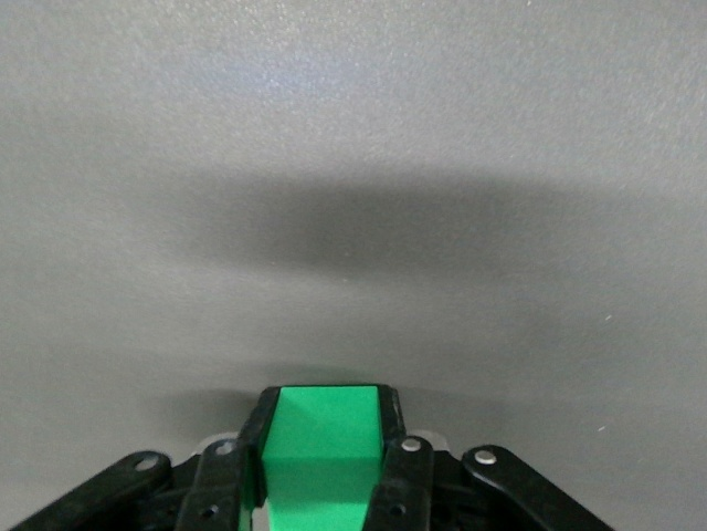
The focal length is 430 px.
How far are the spot at (580, 81) and the green cube at (322, 449) from each other (millimeters)? Number only.
Answer: 129
What's the camera's distance to the green cube at (322, 449) (millimeters)? Number only.
Answer: 124
Please estimate how far the spot at (104, 249) lies from the spot at (523, 469). In millimeters, please. Number only.
Answer: 137
What's the z-distance of the spot at (175, 326) from the camera (millimeters)? Number only.
Answer: 145
